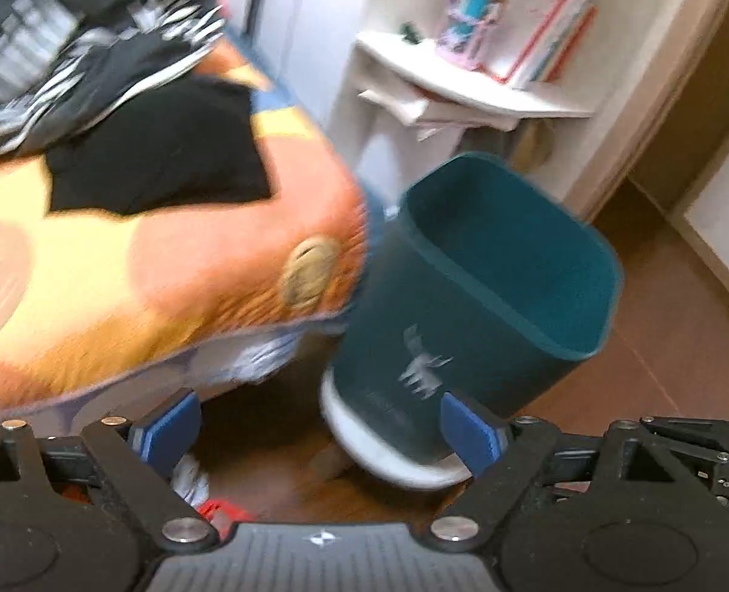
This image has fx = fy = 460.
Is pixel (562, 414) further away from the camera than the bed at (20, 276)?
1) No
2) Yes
2
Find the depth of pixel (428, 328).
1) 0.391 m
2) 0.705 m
1
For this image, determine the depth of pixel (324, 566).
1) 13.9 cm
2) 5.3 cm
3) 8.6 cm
2
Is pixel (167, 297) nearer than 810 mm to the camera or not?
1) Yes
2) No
1
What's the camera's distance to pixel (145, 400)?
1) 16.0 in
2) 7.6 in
1
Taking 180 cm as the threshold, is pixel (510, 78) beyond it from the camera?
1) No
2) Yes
1
